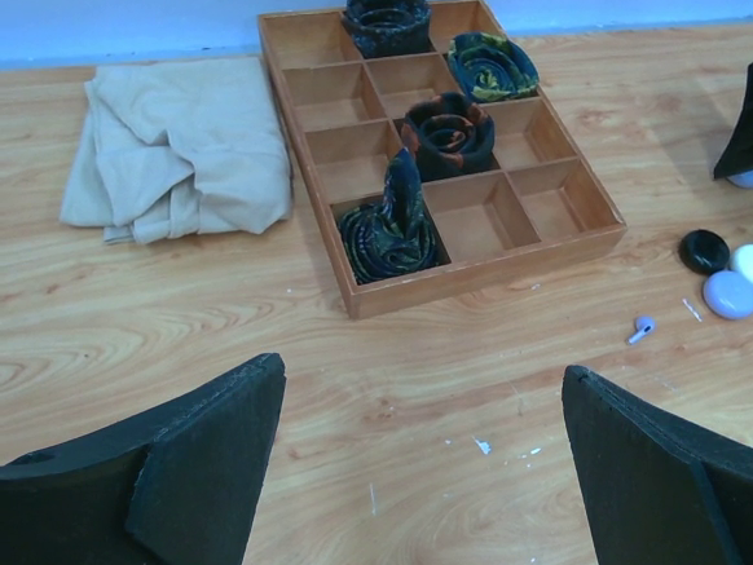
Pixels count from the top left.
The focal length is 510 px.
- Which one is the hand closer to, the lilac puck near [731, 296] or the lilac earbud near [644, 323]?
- The lilac earbud.
